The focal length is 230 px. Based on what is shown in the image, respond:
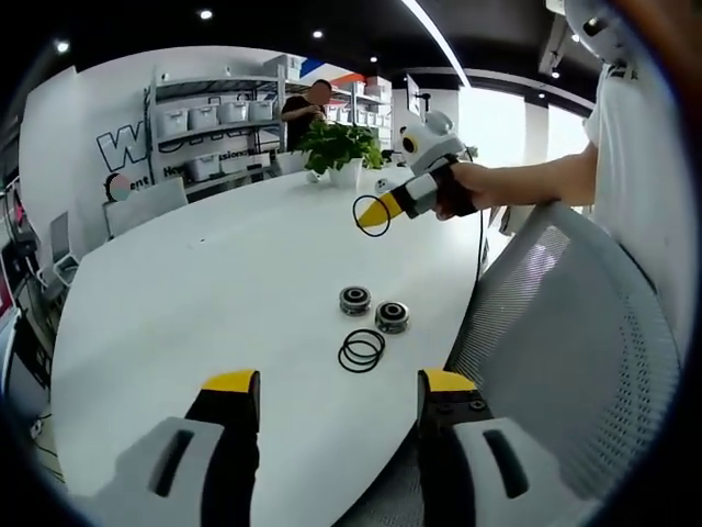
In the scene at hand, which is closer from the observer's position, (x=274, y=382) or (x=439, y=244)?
(x=274, y=382)

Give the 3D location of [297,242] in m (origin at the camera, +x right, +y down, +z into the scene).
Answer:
(-0.105, -0.055, 0.488)

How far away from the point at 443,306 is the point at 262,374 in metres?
0.251

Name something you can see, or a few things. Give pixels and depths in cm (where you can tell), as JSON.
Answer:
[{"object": "loose rings", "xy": [361, 349]}, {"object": "wheels", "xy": [353, 300], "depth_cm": 29.5}, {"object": "potted plant", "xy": [335, 148], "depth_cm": 83.3}]

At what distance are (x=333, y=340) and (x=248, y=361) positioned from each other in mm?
103

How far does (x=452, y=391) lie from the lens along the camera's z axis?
8.1 centimetres

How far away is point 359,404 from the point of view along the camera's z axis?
19.1cm

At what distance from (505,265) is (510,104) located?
5909 millimetres

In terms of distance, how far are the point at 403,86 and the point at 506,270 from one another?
6.363 m

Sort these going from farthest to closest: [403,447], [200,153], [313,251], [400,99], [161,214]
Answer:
[400,99] → [200,153] → [161,214] → [313,251] → [403,447]

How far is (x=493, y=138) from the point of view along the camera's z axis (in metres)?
3.943

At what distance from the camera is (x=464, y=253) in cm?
44.2

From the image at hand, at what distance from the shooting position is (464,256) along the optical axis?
0.429 m

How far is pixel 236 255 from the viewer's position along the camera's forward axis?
0.442 m

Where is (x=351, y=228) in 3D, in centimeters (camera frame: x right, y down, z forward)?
(1.1, -9.2, 54.5)

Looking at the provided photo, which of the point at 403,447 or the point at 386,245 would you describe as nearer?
the point at 403,447

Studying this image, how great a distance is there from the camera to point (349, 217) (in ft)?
2.018

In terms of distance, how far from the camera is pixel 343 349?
0.248 meters
